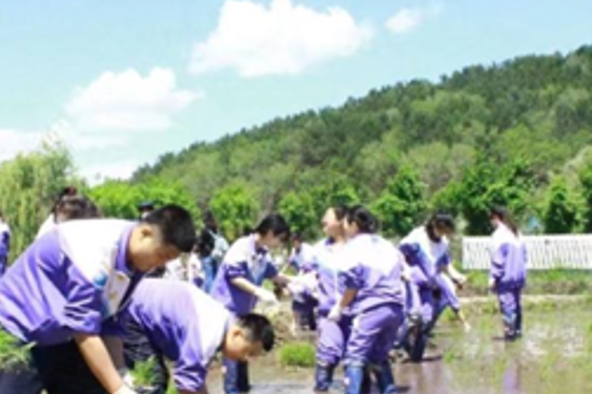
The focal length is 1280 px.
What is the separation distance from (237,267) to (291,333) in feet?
24.9

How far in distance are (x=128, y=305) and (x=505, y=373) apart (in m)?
6.92

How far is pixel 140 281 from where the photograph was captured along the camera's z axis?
7.48 m

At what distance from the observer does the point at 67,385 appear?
270 inches

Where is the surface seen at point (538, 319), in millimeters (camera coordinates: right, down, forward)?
(4261, 2174, 23000)

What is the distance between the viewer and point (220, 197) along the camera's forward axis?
256 feet

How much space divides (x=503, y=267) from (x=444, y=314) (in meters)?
6.12

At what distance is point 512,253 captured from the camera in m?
17.7

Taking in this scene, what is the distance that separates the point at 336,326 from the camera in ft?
39.9

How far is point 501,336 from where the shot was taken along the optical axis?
18.9m

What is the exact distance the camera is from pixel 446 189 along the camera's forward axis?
61.9m

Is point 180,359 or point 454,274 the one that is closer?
point 180,359

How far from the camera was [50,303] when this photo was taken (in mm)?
6590

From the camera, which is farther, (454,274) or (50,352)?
(454,274)

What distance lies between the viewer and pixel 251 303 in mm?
11897

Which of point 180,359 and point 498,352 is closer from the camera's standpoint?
point 180,359

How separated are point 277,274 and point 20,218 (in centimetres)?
3392

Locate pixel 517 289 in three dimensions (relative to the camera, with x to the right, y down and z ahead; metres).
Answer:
(3.05, 1.28, 18.05)

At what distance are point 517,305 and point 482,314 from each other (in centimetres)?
506

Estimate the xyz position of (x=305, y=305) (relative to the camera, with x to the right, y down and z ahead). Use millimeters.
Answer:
(140, 1667, 19675)

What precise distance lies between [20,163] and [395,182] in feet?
70.8
